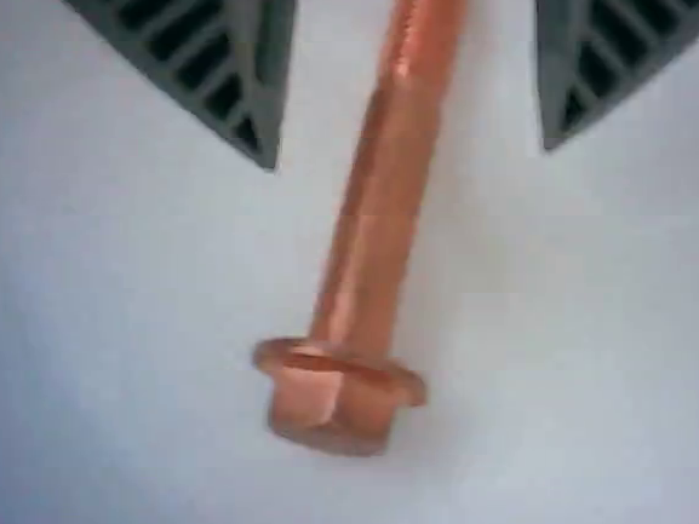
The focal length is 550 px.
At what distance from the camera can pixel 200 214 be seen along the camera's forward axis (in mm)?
177

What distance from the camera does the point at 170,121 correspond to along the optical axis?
6.77 inches

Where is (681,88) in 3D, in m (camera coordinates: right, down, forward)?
(0.092, -0.048, 0.151)

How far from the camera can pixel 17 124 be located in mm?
178

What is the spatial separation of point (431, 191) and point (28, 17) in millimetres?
137

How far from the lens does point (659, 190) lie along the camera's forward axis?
158 mm

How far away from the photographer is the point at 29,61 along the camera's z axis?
6.81 inches

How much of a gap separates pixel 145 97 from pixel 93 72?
18 mm

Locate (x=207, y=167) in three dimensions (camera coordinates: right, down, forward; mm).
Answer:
(-45, -30, 173)

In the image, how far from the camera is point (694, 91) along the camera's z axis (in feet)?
0.494

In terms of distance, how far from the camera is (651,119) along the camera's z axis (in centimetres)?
15.4

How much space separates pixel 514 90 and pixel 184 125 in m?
0.100

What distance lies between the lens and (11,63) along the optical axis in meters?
0.174

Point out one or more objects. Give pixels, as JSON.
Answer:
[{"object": "copper bolt", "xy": [370, 242]}]

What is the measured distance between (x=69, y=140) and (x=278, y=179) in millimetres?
69
